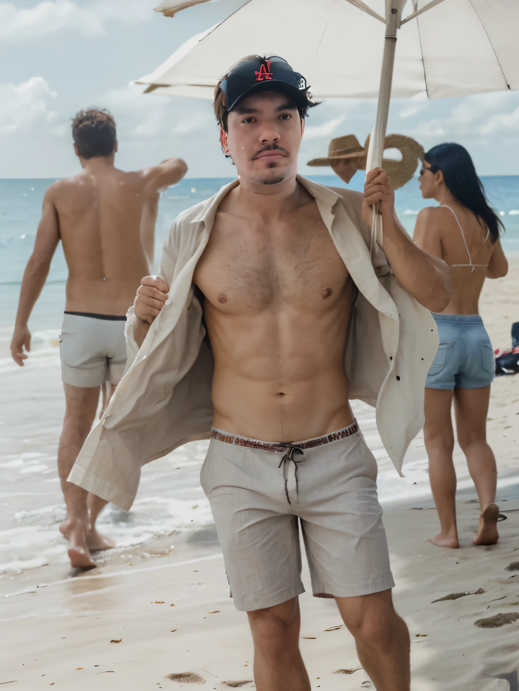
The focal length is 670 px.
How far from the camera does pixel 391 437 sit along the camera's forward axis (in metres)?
2.02

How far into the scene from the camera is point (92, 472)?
2.01m

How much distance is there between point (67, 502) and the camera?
3.77 meters

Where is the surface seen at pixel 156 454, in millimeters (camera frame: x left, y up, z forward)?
(343, -364, 2236)

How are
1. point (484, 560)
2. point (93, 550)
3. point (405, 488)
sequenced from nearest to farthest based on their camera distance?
point (484, 560) → point (93, 550) → point (405, 488)

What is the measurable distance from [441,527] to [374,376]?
170 cm

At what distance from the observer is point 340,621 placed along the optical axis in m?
2.84

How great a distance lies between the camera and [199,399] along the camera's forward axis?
2.29 meters

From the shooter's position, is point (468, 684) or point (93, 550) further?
point (93, 550)

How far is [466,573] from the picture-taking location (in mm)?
3100

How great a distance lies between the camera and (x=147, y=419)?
211 cm

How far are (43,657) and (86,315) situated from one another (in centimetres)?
180

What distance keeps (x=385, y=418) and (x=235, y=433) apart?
0.45m

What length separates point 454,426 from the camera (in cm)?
697

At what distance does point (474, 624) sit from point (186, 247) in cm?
184

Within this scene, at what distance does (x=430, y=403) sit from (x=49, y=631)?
7.01 feet

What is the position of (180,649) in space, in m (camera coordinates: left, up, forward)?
(0.32, -1.22, 2.70)

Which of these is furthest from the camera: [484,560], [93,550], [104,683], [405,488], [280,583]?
[405,488]

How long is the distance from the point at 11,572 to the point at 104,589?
2.67ft

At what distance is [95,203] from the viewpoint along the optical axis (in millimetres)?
3875

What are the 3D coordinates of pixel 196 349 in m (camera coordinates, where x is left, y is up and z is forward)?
(0.20, -0.01, 2.15)

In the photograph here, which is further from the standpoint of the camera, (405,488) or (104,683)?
(405,488)

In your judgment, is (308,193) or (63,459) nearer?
(308,193)
